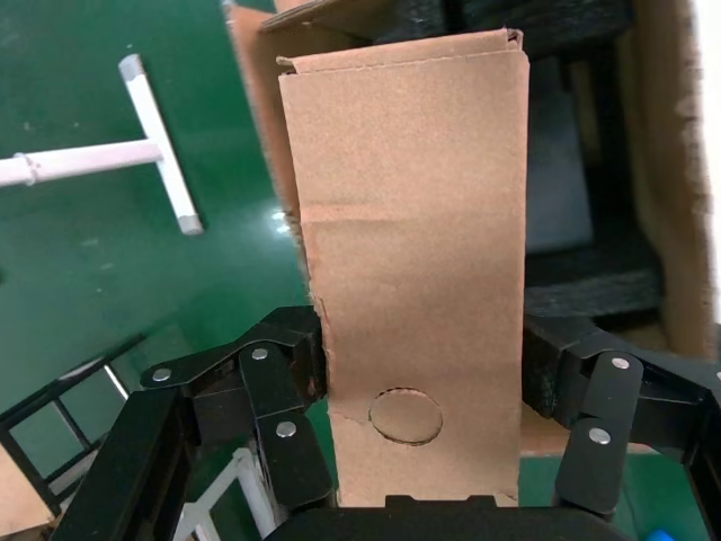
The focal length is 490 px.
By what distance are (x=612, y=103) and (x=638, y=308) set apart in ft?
0.710

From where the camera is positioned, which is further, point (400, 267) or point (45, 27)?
point (45, 27)

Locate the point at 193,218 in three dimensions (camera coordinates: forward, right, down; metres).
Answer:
(1.698, -0.573, -0.179)

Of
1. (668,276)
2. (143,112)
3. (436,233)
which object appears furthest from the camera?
(143,112)

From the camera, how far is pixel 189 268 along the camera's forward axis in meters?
1.787

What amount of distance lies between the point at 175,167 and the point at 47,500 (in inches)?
41.11

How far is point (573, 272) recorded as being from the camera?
1.553 ft

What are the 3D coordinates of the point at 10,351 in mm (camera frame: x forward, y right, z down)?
(2236, -1581, 365)

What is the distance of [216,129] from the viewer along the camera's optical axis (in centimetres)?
156.4

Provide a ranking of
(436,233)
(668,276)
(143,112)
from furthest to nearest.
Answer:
1. (143,112)
2. (668,276)
3. (436,233)

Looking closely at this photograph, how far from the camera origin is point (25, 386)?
2.292 metres

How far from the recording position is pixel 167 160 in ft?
5.357

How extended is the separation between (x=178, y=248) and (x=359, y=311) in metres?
1.764

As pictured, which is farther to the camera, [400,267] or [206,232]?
[206,232]

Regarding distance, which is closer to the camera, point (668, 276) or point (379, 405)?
point (379, 405)

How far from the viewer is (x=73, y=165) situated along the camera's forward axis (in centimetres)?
116.6

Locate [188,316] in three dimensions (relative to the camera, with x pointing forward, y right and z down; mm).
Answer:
(1865, -648, 173)

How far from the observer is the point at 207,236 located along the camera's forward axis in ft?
5.631

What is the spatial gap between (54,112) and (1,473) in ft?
3.846

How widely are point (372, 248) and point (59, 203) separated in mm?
2094

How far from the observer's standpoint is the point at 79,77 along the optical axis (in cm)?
164.6

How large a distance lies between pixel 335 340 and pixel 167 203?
173.4cm

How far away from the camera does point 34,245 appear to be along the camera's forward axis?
6.482 feet
